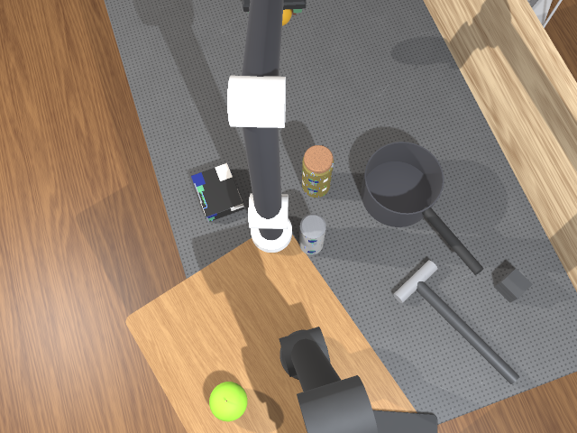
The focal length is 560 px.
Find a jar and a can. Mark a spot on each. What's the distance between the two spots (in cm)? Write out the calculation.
Jar: pixel (317, 170), depth ≈ 115.4 cm
Can: pixel (312, 234), depth ≈ 112.5 cm
Gap across the image ≈ 13.0 cm
Depth gap = 115.4 − 112.5 = 2.9 cm
Distance = √(gap across the image² + depth gap²) = √(13.0² + 2.9²) = 13.3 cm
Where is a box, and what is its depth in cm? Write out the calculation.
Position in the image: (217, 192)
Edges: (209, 170), (226, 215)
Size in the image = √((226 − 209)² + (215 − 170)²) = 48 px
Physical size ≈ 11.3 cm
Depth = focal length × physical size / size in the image = 560 × 11.3 / 48 = 131.8 cm
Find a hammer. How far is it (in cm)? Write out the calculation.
Position in the image: (453, 317)
Edges: (411, 277), (514, 381)
Size in the image = √((514 − 411)² + (381 − 277)²) = 146 px
Physical size ≈ 28.8 cm
Depth = focal length × physical size / size in the image = 560 × 28.8 / 146 = 110.5 cm
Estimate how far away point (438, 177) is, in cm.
123.2
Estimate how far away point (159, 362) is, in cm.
117.7
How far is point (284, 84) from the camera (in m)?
0.75
